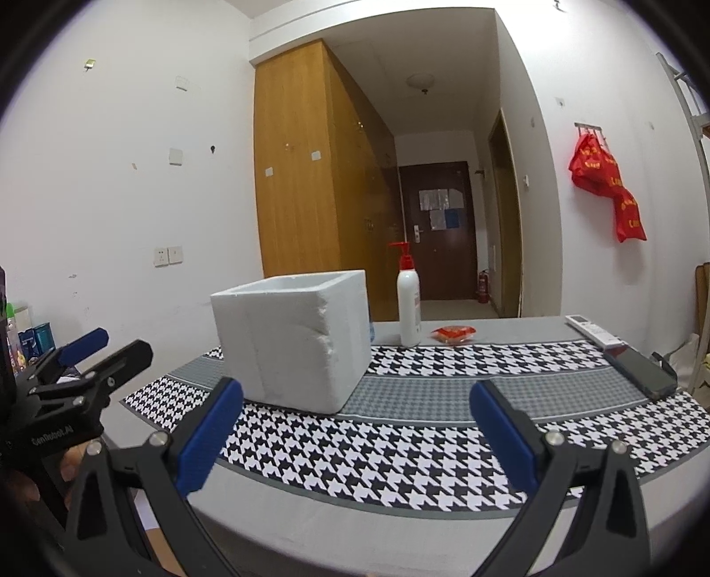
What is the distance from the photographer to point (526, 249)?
1696 millimetres

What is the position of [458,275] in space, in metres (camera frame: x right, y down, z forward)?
(1.482, -0.381, 3.737)

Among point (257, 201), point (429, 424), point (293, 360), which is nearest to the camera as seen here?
point (429, 424)

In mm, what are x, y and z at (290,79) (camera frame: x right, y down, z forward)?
(-453, -1555, 1387)

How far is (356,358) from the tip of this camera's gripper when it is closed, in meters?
0.264

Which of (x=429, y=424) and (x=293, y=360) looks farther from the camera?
(x=293, y=360)

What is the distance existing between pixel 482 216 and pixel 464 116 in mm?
1443

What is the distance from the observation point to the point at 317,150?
4.823ft

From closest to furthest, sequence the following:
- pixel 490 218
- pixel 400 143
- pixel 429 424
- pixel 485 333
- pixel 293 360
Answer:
1. pixel 429 424
2. pixel 293 360
3. pixel 485 333
4. pixel 490 218
5. pixel 400 143

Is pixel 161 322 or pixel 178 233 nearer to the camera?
pixel 161 322

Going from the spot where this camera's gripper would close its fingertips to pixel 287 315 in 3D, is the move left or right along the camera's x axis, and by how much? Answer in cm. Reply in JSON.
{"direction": "left", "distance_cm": 7.8}

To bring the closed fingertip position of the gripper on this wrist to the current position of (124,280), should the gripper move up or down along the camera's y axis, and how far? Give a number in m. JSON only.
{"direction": "up", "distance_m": 0.129}

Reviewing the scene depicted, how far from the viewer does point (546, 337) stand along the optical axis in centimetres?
44.6

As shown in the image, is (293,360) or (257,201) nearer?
(293,360)

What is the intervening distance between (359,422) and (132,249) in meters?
1.193

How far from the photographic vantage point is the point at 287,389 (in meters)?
0.327

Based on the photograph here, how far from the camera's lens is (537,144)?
3.670 ft

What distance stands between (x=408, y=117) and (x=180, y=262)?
3.182 metres

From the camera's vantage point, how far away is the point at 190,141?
1095 mm

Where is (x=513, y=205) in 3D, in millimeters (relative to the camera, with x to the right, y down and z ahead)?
(1601, -981, 2309)

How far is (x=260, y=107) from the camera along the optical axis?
4.943 feet

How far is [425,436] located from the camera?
10.28 inches

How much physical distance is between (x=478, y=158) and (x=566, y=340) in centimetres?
368.5

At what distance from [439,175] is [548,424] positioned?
393.8 centimetres

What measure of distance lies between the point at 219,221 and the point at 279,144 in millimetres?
659

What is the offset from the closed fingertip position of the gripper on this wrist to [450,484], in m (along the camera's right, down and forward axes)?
(0.081, 0.123, 0.059)

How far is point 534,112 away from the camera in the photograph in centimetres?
100.7
